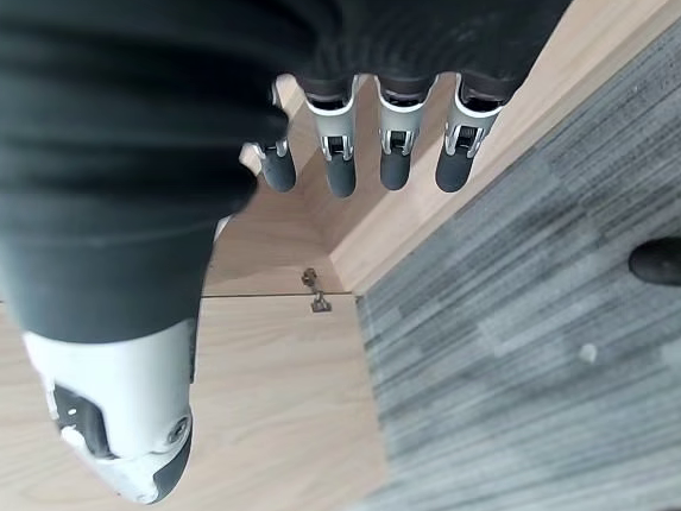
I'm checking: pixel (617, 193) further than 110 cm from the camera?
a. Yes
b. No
b
